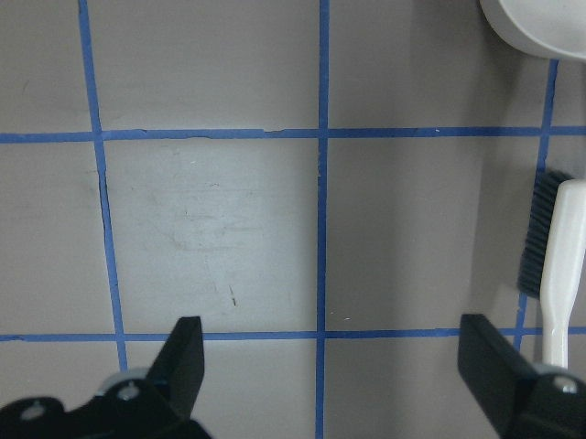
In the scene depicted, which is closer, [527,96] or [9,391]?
[527,96]

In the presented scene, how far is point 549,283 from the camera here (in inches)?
17.50

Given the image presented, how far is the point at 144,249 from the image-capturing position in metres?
0.481

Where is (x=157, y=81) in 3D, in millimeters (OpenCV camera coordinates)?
(-147, -140, 439)

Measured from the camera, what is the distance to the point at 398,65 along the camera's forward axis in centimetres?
44.0

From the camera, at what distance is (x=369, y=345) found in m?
0.516

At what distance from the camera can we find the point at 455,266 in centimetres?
49.4

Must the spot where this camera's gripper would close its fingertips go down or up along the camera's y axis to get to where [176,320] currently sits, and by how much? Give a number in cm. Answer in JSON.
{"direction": "down", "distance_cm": 8.2}

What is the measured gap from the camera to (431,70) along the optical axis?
0.442 m

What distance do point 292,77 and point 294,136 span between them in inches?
2.37

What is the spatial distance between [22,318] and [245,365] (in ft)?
0.875

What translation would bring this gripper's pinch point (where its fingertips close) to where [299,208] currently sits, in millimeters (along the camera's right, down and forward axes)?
(-12, -49, 315)

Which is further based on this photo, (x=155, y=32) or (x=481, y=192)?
(x=481, y=192)

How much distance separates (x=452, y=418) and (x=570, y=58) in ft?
1.425

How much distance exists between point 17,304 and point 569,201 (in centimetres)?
61.0

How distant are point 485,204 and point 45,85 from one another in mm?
485

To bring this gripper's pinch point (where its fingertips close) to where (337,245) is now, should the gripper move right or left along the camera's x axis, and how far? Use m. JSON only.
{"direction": "right", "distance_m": 0.030}

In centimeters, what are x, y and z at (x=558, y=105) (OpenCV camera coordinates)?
(27.5, -12.0, 45.4)

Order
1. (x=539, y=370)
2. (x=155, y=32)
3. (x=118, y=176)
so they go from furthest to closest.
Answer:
1. (x=118, y=176)
2. (x=155, y=32)
3. (x=539, y=370)

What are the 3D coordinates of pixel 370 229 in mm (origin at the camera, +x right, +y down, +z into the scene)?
(78, 12, 481)

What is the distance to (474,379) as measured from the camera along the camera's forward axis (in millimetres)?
131

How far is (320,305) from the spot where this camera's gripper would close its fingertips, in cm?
34.9

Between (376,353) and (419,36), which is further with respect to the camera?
(376,353)

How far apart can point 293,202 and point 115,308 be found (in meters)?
0.242

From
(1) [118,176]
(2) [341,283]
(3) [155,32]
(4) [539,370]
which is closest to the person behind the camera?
(4) [539,370]

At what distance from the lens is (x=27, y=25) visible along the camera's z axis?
424 millimetres

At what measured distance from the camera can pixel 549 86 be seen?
44.9cm
